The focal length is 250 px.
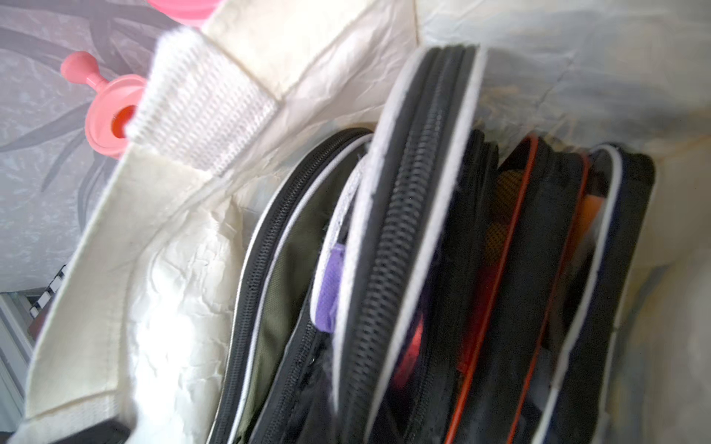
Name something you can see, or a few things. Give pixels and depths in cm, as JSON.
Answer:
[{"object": "olive case", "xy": [276, 287], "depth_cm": 14.3}]

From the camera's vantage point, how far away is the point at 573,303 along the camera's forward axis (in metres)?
0.123

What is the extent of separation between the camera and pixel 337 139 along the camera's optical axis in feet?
0.464

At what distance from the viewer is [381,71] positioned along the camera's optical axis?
11.6 centimetres

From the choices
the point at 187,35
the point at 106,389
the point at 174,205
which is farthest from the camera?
the point at 106,389

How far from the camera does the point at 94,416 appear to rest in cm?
12.1

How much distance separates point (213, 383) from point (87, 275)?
84 millimetres

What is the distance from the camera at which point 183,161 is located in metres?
0.089

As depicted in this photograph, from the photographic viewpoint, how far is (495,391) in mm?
121

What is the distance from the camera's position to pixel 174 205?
0.336 ft

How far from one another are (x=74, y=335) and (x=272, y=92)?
13.0 cm

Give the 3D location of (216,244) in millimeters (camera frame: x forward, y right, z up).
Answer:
(140, -74, -11)

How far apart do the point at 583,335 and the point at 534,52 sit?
11.7 centimetres

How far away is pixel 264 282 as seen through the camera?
0.454ft

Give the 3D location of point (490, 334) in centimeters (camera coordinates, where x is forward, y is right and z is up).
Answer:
(12.8, 7.3, -5.4)

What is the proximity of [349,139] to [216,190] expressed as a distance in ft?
0.243

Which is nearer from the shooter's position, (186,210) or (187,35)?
(187,35)
